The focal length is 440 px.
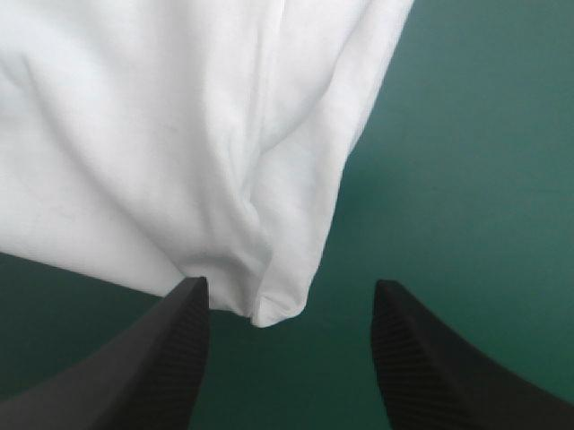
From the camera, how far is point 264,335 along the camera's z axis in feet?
0.613

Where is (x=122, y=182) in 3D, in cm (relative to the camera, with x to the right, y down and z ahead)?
(-5.7, -0.4, 15.5)

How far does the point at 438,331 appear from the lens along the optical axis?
9.1cm

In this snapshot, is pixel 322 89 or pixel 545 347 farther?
pixel 545 347

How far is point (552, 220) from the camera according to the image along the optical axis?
17.7 centimetres

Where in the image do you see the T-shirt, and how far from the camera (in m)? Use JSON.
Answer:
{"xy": [178, 134], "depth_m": 0.145}

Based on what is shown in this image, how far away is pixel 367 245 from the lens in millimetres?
178

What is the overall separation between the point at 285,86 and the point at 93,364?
0.089m

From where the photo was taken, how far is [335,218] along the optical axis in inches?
6.91

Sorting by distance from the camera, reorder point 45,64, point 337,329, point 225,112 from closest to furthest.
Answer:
point 225,112, point 45,64, point 337,329

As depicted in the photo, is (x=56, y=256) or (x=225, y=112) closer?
(x=225, y=112)

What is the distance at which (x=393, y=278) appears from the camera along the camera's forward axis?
7.16 inches

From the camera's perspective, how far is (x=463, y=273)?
18.2cm

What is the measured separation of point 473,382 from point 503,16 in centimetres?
13.6

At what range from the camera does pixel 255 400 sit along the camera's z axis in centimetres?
19.4

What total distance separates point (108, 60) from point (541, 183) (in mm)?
168

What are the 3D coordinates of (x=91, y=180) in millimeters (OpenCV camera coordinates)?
(-72, -5, 166)

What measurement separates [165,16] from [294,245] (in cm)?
9.3
